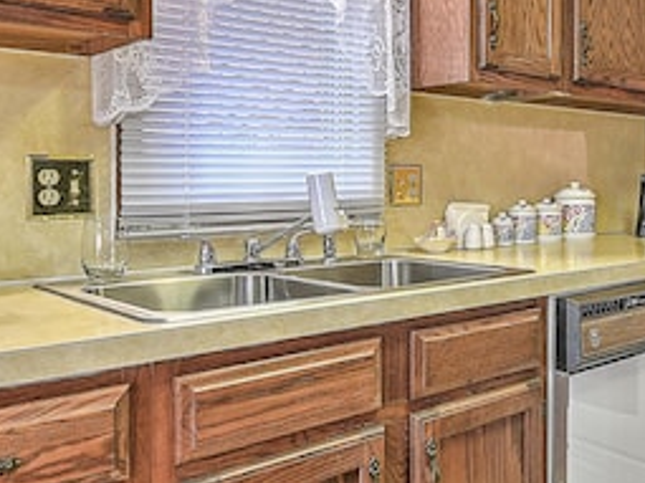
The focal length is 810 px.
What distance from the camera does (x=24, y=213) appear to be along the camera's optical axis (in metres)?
1.83

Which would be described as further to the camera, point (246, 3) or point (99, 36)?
point (246, 3)

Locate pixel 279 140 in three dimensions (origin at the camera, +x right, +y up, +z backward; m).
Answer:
(-0.10, 0.26, -2.15)

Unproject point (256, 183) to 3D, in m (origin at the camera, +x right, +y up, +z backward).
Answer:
(-0.15, 0.15, -2.12)

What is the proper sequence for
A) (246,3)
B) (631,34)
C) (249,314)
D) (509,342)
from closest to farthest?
(249,314) < (509,342) < (246,3) < (631,34)

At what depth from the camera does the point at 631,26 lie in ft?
8.07

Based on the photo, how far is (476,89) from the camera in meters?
2.23

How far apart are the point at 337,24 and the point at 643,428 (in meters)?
1.34

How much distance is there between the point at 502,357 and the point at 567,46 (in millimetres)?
1090

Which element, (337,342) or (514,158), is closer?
(337,342)

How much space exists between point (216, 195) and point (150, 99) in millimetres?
311

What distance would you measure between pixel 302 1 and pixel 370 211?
595 millimetres

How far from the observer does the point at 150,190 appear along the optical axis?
1.97 m

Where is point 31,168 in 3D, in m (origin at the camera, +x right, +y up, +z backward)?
(-0.58, 0.16, -1.83)

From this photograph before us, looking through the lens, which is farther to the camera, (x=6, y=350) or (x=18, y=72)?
(x=18, y=72)

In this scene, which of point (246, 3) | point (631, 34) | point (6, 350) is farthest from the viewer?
point (631, 34)

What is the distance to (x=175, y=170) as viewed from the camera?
1999mm

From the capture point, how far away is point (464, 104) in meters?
2.46

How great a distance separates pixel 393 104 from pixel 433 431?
3.18 ft

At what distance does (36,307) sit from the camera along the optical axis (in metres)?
1.52

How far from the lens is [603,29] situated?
2.39 metres

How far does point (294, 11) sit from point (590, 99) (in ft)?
3.24

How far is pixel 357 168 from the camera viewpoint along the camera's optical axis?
226 cm
